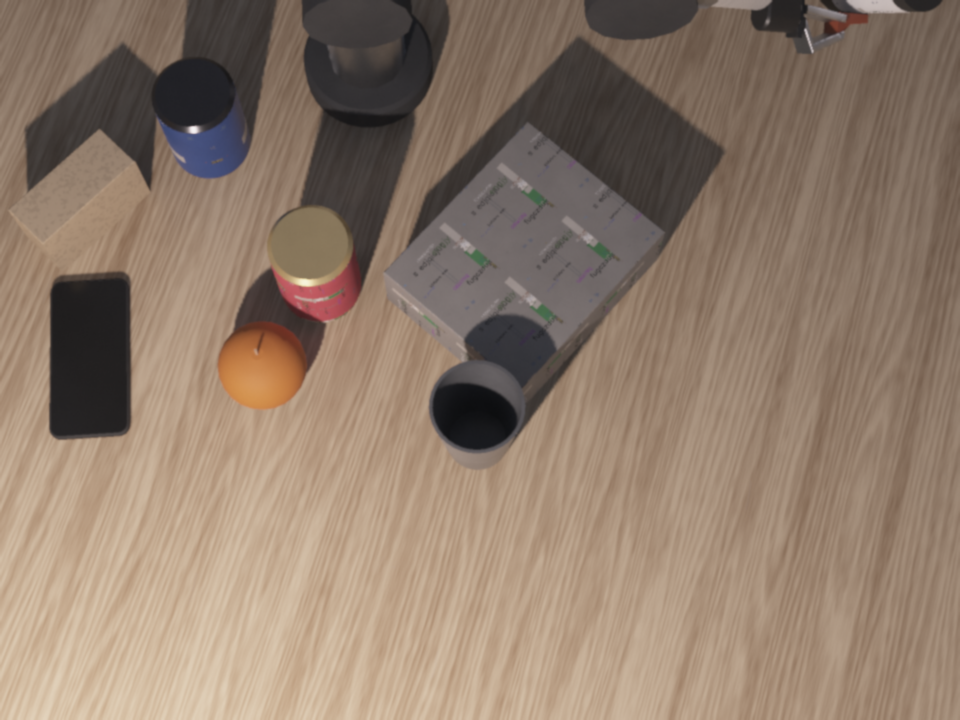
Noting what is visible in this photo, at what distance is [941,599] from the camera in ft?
4.763

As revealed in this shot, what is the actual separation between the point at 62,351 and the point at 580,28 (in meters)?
0.576

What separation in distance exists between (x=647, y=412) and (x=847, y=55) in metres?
0.407

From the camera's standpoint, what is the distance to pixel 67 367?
1505mm

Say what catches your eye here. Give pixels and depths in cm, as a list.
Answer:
- phone [89, 359]: 150.8 cm

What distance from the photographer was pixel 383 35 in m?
1.426

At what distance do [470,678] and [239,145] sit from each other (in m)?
0.525

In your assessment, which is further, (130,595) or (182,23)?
(182,23)

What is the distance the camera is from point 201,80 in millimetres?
1475

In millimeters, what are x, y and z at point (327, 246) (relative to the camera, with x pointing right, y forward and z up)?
(-130, 1430, 97)

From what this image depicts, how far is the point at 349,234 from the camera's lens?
56.49 inches

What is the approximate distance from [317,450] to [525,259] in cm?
25.1

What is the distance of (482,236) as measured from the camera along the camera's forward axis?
1472 mm

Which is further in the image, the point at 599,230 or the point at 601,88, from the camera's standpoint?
the point at 601,88

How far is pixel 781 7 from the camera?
1430mm

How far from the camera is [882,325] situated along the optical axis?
4.999 ft

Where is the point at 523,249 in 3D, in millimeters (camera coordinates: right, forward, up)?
(38, 1468, 97)
